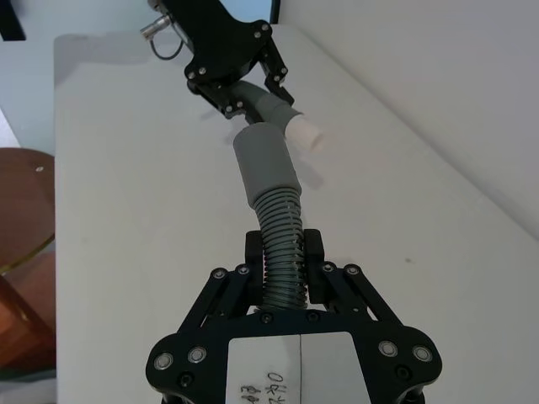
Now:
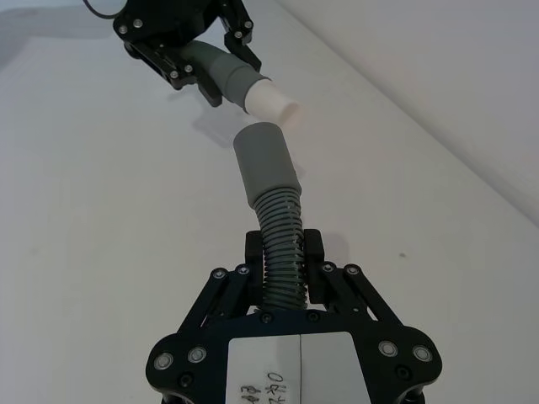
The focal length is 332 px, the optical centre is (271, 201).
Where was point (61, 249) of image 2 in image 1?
[110, 242]
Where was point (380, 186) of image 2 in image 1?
[389, 200]
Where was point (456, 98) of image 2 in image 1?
[461, 124]
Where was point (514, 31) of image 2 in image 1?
[510, 68]
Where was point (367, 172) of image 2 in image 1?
[377, 187]
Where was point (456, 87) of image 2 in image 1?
[461, 114]
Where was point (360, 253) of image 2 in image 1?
[369, 259]
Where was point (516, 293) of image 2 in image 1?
[510, 299]
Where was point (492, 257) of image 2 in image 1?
[489, 267]
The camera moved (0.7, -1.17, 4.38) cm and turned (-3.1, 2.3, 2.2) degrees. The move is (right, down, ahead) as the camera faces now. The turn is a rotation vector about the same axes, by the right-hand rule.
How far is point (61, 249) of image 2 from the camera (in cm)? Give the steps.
Match in image 1: (110, 242)
Lens distortion: small
With the camera's turn undone = (110, 242) rotated by (3.1, -2.3, -2.2) degrees = (96, 231)
Shift in x = 96 - 61 = 35 px
Pixels from centre = 96 - 271 = -175 px
Depth = (focal length * move right - pixels from centre * move ahead) / shift = (332 * 0.7 - (-175) * 4.38) / 35 = (232.4 - (-766.5)) / 35 = 998.9 / 35 = 28.5 cm
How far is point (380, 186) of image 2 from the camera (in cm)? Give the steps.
Match in image 1: (389, 200)
Lens distortion: small
With the camera's turn undone = (389, 200) rotated by (3.1, -2.3, -2.2) degrees = (374, 178)
Shift in y = 178 - 186 = -8 px, too small to triangulate
Estimated depth ~ 36.8 cm
